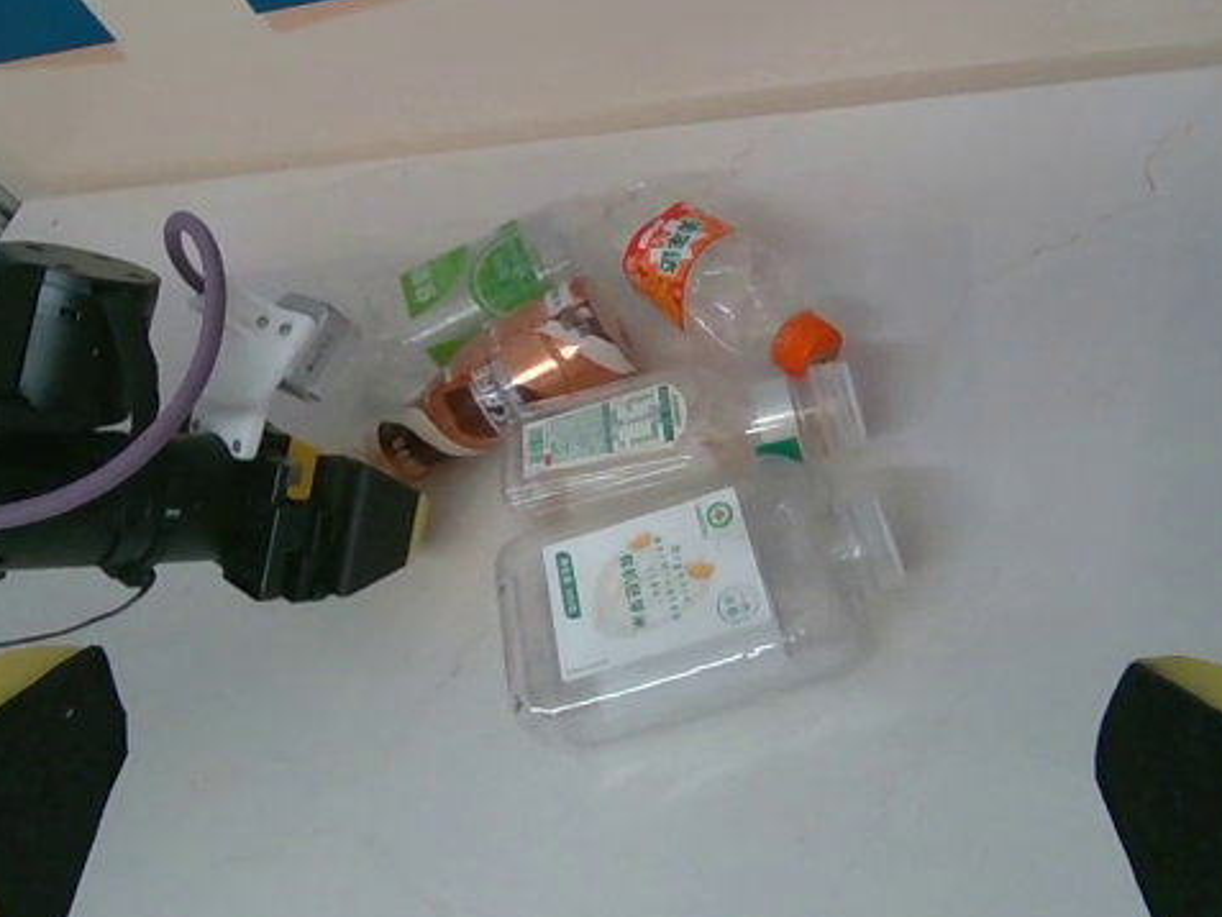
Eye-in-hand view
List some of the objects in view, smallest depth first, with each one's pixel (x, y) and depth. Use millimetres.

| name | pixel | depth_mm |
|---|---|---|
| clear plastic bottle | [669, 603] | 398 |
| bottle with green label | [564, 457] | 447 |
| clear plastic bottle | [718, 285] | 482 |
| brown plastic bottle | [567, 341] | 487 |
| bottle with green label | [447, 300] | 535 |

